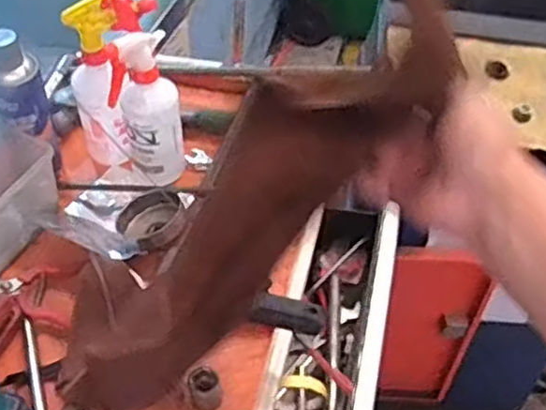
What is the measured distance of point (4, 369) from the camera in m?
0.693

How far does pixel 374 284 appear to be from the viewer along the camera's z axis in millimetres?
952

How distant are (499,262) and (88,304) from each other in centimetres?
41.2

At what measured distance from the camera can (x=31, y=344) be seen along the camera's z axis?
0.708 metres

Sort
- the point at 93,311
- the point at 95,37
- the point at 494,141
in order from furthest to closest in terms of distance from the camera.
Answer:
1. the point at 95,37
2. the point at 93,311
3. the point at 494,141

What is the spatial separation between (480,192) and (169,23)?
1.149 m

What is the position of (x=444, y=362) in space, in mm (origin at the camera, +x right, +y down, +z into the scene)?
(364, 341, 1542)

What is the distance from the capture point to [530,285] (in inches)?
18.56

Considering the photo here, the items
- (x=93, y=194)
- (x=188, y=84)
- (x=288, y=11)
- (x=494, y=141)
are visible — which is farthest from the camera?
(x=288, y=11)

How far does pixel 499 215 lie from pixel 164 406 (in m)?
0.377

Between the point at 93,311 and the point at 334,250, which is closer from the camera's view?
the point at 93,311

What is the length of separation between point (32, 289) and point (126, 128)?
0.225 meters

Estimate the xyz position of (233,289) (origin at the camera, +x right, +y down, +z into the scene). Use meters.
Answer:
(-0.034, 0.072, 0.595)

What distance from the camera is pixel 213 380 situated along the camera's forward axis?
677 mm

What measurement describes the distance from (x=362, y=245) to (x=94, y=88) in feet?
1.568

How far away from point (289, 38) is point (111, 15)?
195.1 centimetres

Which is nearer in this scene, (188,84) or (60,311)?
(60,311)

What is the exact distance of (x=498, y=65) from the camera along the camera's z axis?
3.670ft

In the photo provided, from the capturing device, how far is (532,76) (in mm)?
1132

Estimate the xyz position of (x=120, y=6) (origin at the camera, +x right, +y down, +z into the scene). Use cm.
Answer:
(-16.8, -21.5, 76.6)

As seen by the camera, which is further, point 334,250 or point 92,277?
point 334,250

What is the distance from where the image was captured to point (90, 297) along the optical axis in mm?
713

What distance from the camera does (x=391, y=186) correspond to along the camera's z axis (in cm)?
58.3
